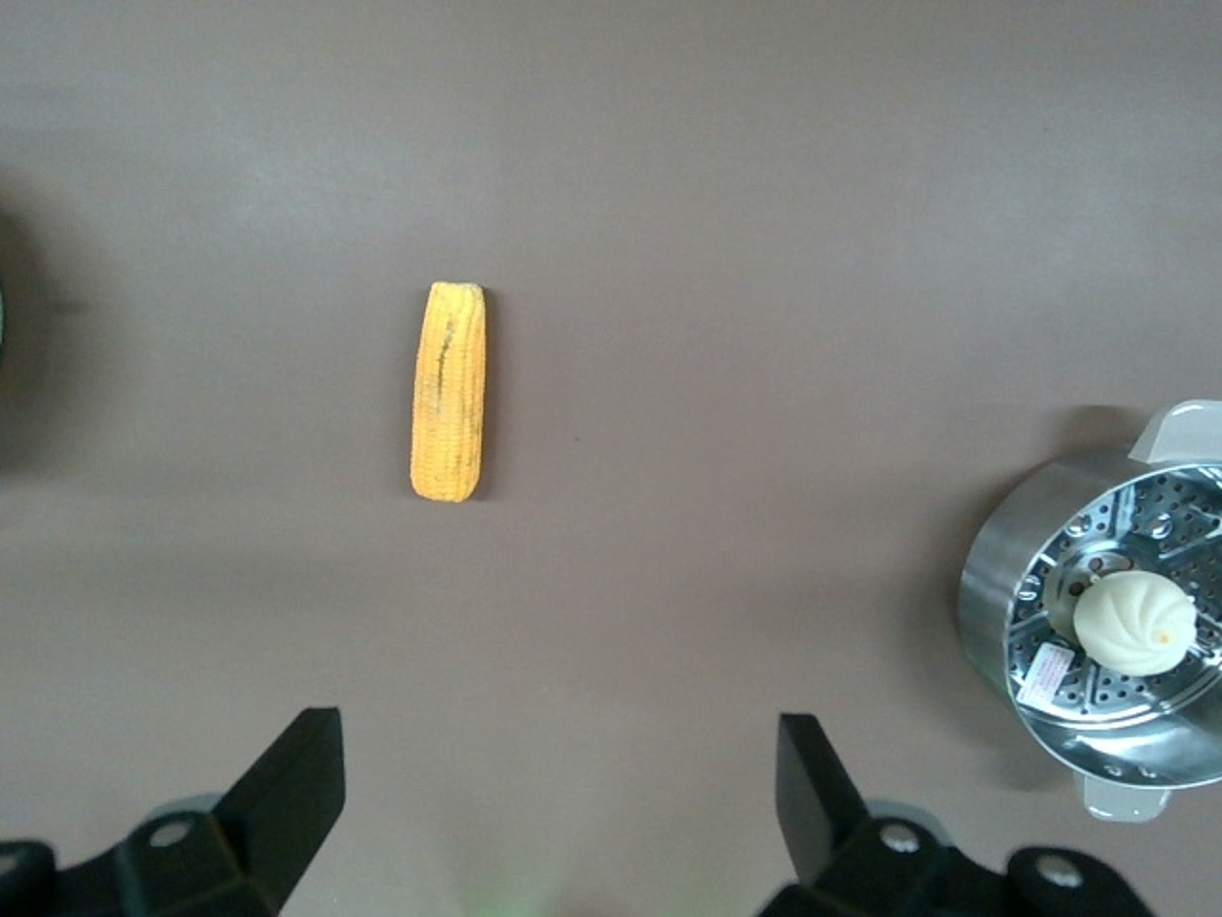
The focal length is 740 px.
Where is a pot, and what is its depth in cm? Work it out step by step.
Location: (1135, 730)
Edge pixels: (1090, 453), (1090, 810)
Size in pixels = 810 − 453 = 357 px
Real size ≈ 27.8 cm
Distance from the camera = focal length × real size ÷ size in pixels = 740 × 27.8 ÷ 357 = 57.6 cm
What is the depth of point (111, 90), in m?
0.517
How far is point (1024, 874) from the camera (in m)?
0.096
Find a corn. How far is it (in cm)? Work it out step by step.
Location: (447, 402)
Edge pixels: (443, 501), (454, 283)
Size in pixels = √((454 − 443)² + (501 − 283)²) = 218 px
Real size ≈ 15.2 cm
Distance from the camera = focal length × real size ÷ size in pixels = 740 × 15.2 ÷ 218 = 51.6 cm
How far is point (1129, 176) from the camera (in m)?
0.513
